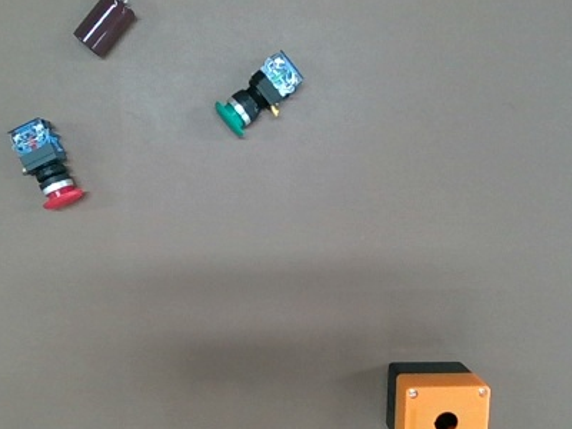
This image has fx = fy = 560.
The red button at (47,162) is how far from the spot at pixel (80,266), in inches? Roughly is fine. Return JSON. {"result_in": 4}
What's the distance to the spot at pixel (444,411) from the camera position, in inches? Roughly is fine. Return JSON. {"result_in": 20}
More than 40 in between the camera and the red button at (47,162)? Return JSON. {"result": false}
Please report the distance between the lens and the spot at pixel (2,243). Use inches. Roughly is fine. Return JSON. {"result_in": 21}
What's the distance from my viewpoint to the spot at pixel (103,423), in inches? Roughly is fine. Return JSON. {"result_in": 22}
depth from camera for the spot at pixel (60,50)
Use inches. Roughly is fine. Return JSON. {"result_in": 20}
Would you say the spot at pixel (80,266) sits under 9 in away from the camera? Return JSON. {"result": false}
